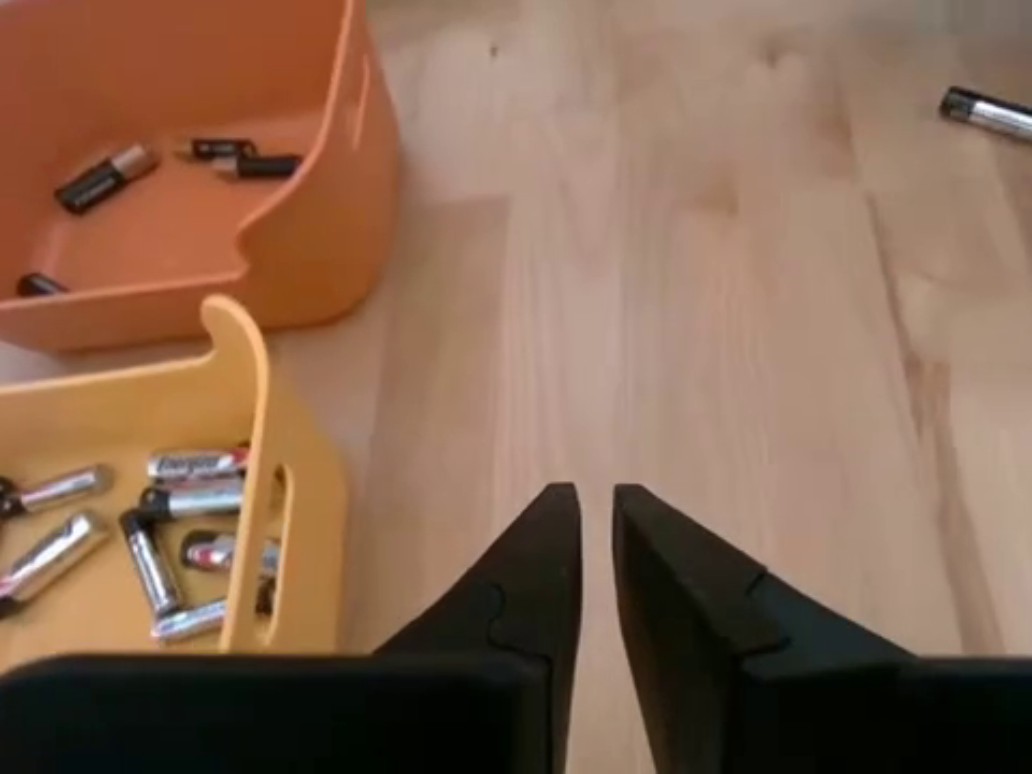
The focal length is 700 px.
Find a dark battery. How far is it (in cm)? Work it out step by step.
Position in the image: (104, 179)
Edge pixels: (61, 206), (151, 150)
Span in the image = √((151 - 61)² + (206 - 150)²) = 106 px
True span ≈ 5.0 cm
Depth = focal length × true span / span in the image = 700 × 5.0 / 106 = 33.0 cm
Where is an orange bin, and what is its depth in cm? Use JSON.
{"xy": [44, 82], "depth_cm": 31.6}
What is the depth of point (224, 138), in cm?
33.0
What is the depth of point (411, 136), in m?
0.32
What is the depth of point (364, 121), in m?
0.26
